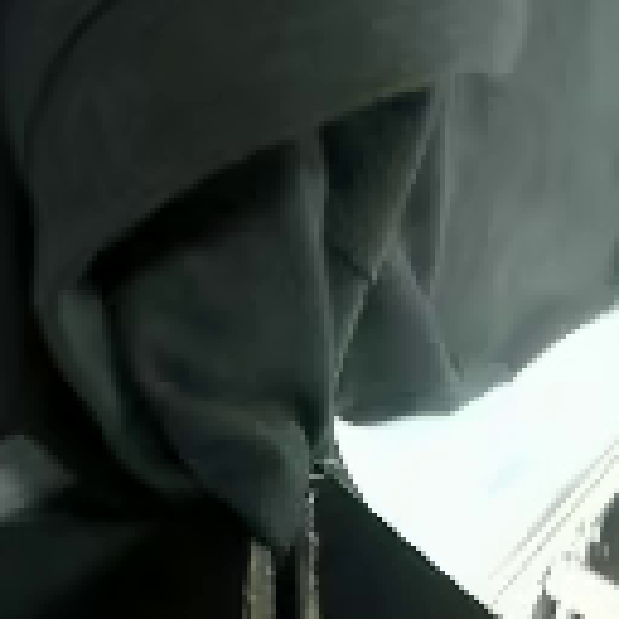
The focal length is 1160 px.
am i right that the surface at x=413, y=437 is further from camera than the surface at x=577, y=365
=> No
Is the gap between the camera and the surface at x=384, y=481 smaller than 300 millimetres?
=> No
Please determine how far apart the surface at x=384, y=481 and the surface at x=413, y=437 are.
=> 20 millimetres
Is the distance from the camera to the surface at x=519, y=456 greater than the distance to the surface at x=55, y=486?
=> Yes
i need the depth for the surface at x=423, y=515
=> 420 millimetres
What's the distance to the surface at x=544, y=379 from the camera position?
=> 514 millimetres
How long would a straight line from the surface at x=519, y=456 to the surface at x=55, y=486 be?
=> 335 millimetres
